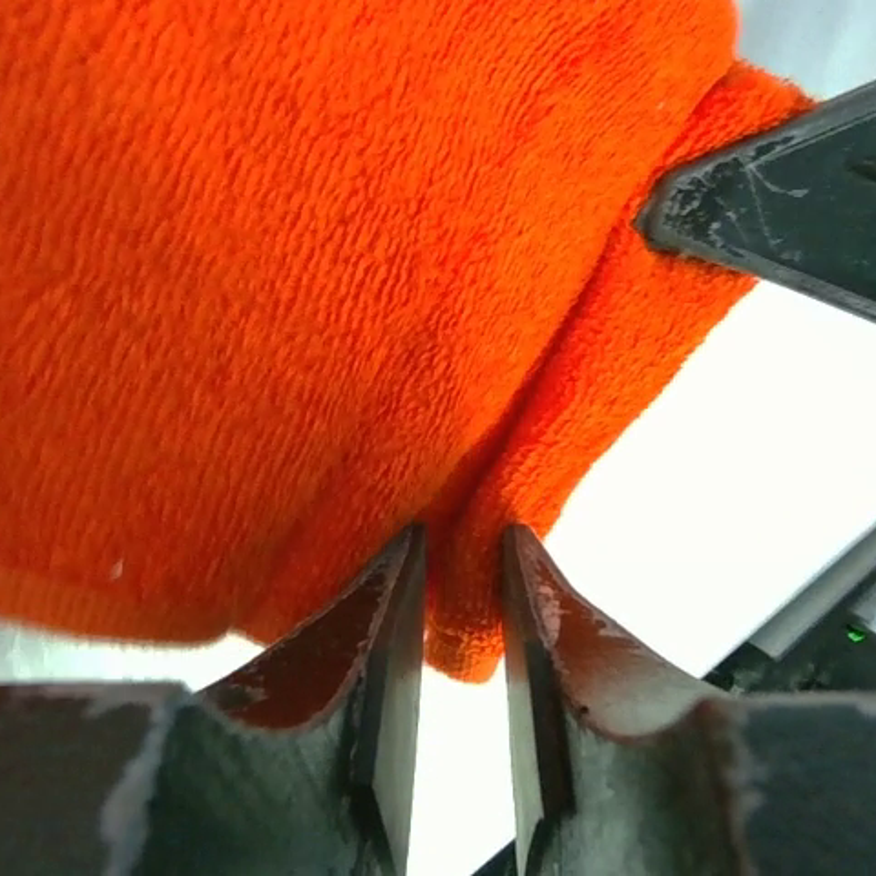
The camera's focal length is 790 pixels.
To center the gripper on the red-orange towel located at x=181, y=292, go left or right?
left
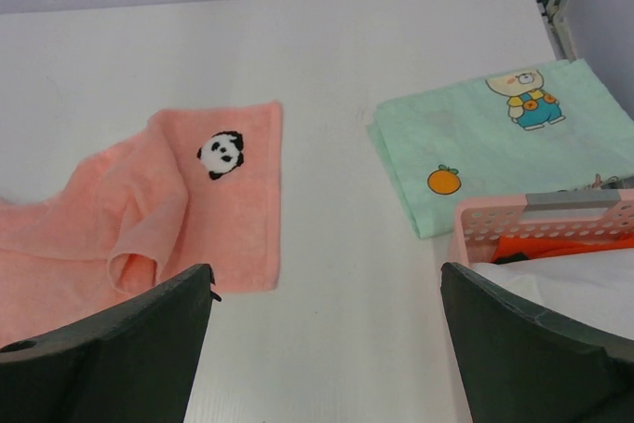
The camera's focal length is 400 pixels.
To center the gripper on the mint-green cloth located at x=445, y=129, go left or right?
right
